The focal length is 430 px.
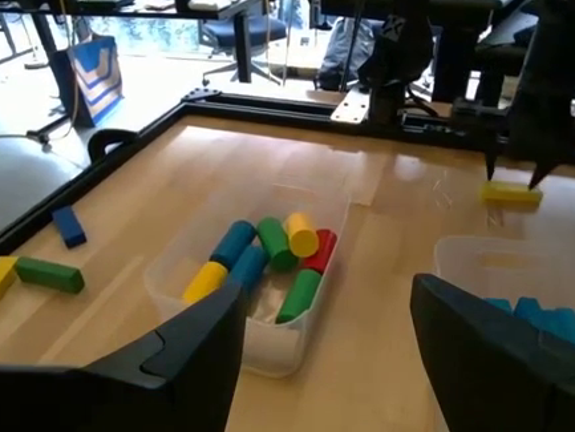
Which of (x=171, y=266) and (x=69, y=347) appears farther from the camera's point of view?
(x=171, y=266)

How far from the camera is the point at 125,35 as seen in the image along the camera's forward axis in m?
3.485

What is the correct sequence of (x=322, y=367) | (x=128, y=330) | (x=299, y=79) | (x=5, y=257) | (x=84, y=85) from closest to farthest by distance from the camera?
(x=322, y=367) → (x=128, y=330) → (x=5, y=257) → (x=84, y=85) → (x=299, y=79)

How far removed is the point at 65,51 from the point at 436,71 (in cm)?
250.8

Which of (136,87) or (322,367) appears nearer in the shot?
(322,367)

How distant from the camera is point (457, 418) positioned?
0.272 ft

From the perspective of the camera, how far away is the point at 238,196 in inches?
22.83

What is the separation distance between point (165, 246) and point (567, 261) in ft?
1.486

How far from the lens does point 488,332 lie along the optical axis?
0.073 metres

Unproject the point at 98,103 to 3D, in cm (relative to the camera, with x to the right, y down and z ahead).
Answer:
(-131.3, -78.4, 295.4)

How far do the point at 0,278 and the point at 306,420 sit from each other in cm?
35.3

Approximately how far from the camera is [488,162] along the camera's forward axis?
551mm

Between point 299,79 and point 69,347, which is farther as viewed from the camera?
point 299,79

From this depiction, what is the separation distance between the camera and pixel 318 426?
0.331 metres

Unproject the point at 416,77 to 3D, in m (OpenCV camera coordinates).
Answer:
(0.192, -0.206, 0.647)

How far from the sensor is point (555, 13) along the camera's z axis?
0.413 metres

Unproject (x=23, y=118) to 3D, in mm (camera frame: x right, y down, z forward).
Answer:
(-1904, -697, 3031)

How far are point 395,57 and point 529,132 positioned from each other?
9.70 inches

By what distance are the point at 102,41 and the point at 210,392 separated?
10.912 ft

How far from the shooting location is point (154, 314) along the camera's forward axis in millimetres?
423

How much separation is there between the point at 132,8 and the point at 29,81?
6.848ft

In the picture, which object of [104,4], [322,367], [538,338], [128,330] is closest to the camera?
[538,338]

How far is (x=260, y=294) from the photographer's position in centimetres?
43.6
